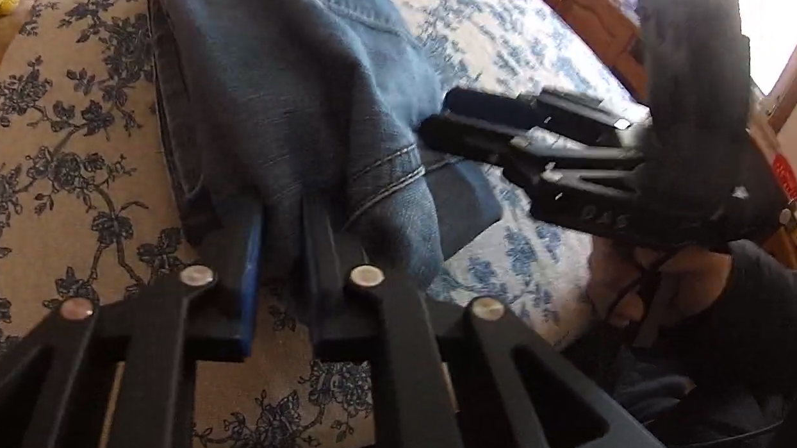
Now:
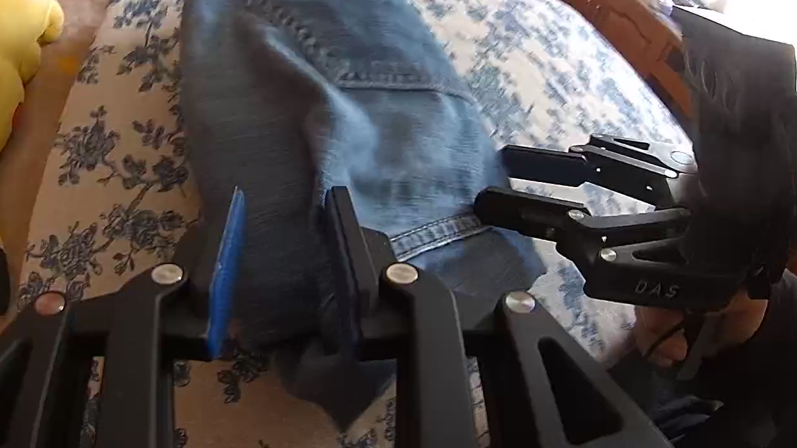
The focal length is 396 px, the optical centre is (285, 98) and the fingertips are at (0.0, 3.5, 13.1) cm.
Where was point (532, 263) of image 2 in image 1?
[487, 202]
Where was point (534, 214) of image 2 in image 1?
[479, 141]
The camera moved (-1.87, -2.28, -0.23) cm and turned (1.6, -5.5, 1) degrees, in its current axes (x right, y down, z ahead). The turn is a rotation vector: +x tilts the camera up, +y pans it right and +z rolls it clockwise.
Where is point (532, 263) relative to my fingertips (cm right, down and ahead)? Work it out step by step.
Same point in image 1: (487, 202)
Lens distortion: too large to triangulate
Estimated depth ≈ 15.0 cm
Right of the camera ≈ 11.9 cm
Down from the camera ≈ 7.9 cm
From the fingertips = (right, down, depth) − fingertips = (11.9, 7.9, 15.0) − (0.0, 3.5, 13.1) = (11.9, 4.4, 1.9) cm
If I closed now, would that point be between the fingertips? no
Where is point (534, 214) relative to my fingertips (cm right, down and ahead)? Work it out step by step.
Same point in image 1: (479, 141)
Lens distortion: too large to triangulate
Estimated depth ≈ 13.7 cm
Right of the camera ≈ 10.5 cm
Down from the camera ≈ 4.9 cm
From the fingertips = (right, down, depth) − fingertips = (10.5, 4.9, 13.7) − (0.0, 3.5, 13.1) = (10.5, 1.4, 0.6) cm
If I closed now, would that point be between the fingertips? no
